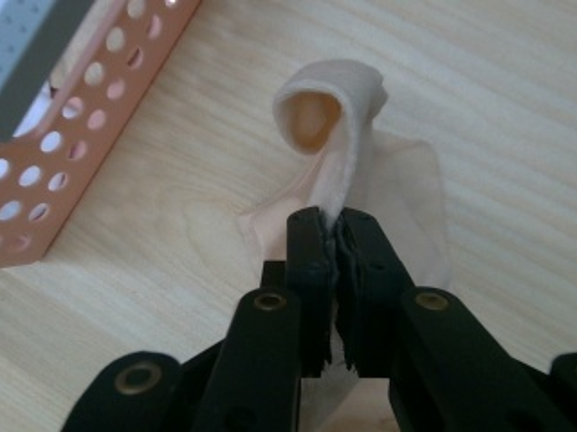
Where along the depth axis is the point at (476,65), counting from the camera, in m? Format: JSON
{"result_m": 0.169}
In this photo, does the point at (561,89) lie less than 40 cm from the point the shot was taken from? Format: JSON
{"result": true}
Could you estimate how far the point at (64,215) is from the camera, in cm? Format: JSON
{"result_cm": 18.0}
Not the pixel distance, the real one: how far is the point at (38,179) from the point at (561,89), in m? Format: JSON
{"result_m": 0.217}
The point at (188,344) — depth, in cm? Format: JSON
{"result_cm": 17.5}
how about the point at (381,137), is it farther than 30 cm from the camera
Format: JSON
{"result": false}
